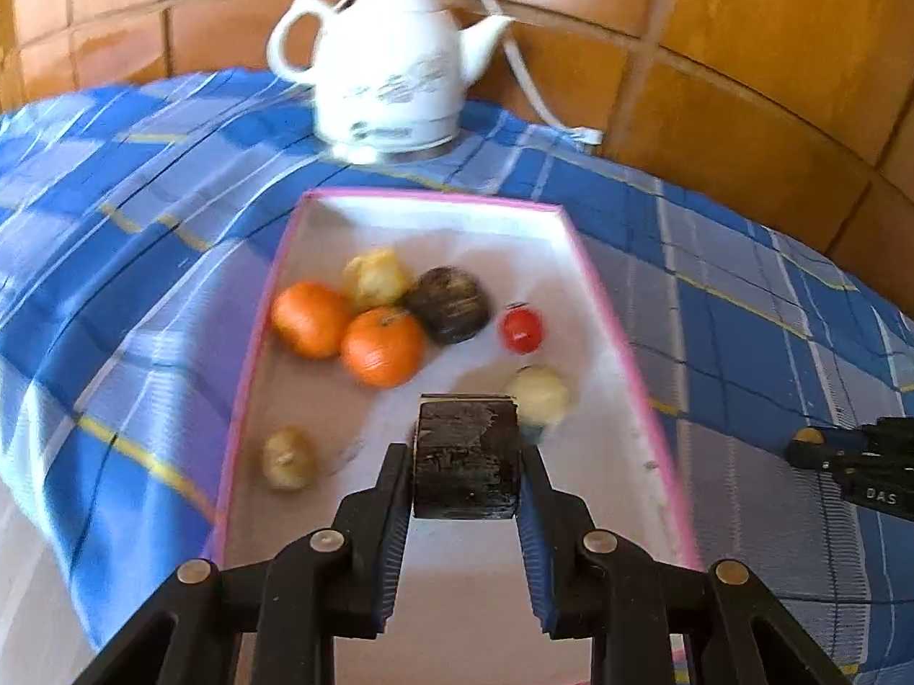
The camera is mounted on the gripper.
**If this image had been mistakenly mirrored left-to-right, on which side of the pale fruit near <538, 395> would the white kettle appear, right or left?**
Right

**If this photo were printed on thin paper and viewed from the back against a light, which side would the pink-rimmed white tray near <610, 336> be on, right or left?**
Left

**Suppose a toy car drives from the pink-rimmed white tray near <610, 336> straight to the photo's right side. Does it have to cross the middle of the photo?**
No

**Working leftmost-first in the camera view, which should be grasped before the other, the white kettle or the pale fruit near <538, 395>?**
The white kettle

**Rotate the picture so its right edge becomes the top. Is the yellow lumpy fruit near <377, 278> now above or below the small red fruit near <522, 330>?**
Below

